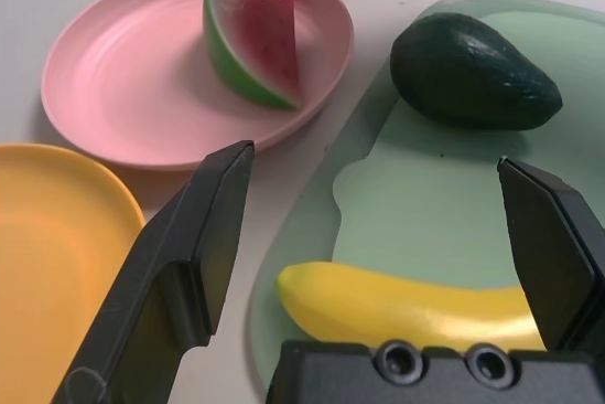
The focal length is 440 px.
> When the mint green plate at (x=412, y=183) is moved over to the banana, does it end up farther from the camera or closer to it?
closer
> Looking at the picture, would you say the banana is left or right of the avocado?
left
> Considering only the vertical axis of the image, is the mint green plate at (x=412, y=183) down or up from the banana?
up
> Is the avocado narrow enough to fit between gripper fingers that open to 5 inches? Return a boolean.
true
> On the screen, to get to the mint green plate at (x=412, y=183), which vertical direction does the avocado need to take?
down
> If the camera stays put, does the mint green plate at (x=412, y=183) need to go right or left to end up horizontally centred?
left
